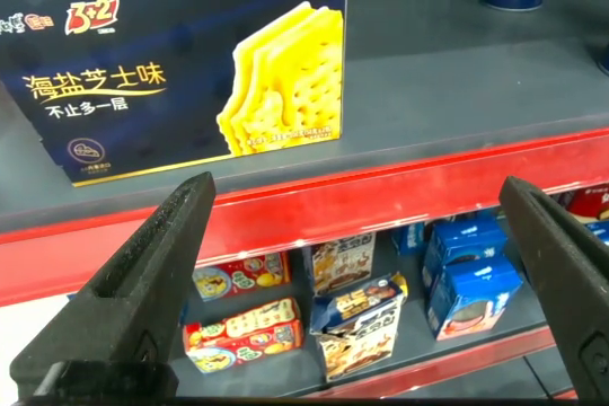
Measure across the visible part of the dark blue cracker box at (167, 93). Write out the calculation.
True span ≈ 15.3 cm
Edges: (9, 93), (342, 93)
Span in the image = 342 - 9 = 333 px
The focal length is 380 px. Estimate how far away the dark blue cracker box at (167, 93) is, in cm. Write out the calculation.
Depth = focal length × true span / span in the image = 380 × 15.3 / 333 = 17.5 cm
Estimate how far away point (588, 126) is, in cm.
24.6
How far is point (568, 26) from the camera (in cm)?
35.0
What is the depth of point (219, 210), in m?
0.199
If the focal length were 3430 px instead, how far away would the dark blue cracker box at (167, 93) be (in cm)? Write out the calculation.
Depth = focal length × true span / span in the image = 3430 × 15.3 / 333 = 157.6 cm
